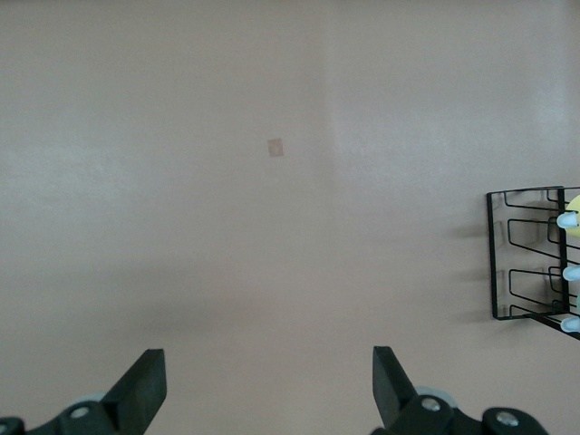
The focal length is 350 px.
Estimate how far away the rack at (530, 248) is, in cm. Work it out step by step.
True size ≈ 23.0 cm
Edges: (533, 188), (533, 319)
Apparent size = 319 - 188 = 131 px
Depth = focal length * true size / apparent size = 350 * 23.0 / 131 = 61.5 cm
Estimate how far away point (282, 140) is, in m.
0.59
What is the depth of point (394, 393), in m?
0.12
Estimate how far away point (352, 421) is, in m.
0.62
